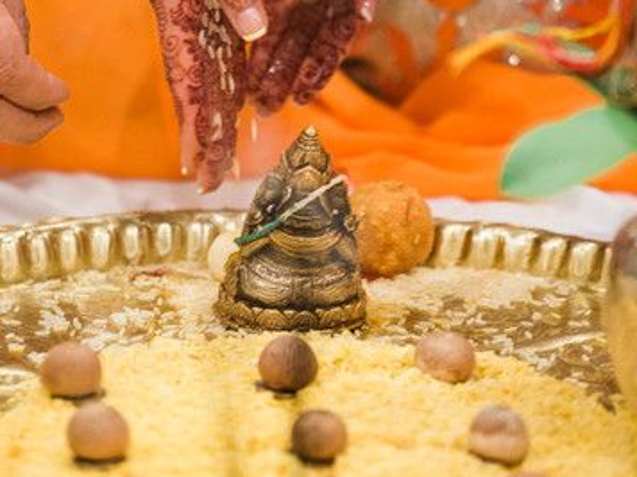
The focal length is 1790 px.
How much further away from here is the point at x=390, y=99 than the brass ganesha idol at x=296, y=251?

About 31.3 cm.

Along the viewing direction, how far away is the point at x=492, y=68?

About 96.6 cm.

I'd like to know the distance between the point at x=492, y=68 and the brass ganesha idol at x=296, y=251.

About 32.2 cm.

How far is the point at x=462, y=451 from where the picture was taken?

About 58.7 cm.

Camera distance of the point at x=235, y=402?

About 61.6 cm.

